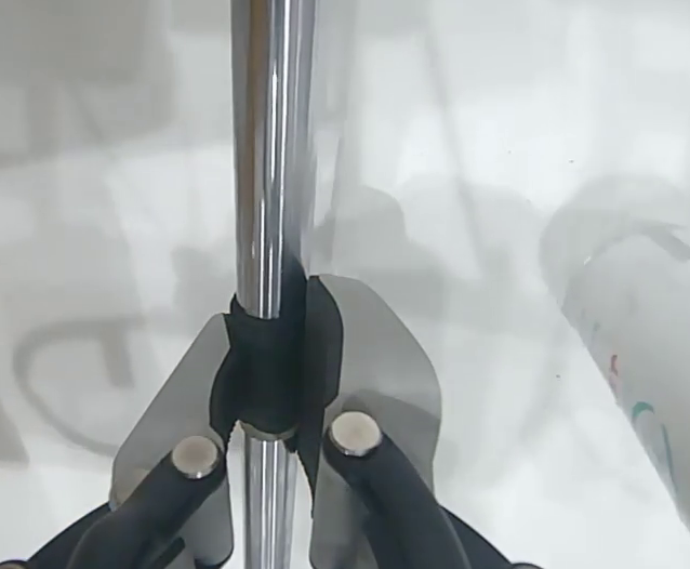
Looking at this photo, what's the depth of the surface at (474, 90)? Answer in metres. Tell me briefly.
Answer:
The surface at (474, 90) lies at roughly 0.136 meters from the camera.
Looking at this photo, what's the depth of the surface at (665, 97)? Answer in metres. Tell me briefly.
Answer:
The surface at (665, 97) lies at roughly 0.131 meters from the camera.
Looking at this photo, what's the depth of the surface at (428, 189)? Answer in metres. Tell me briefly.
Answer:
The surface at (428, 189) lies at roughly 0.148 meters from the camera.
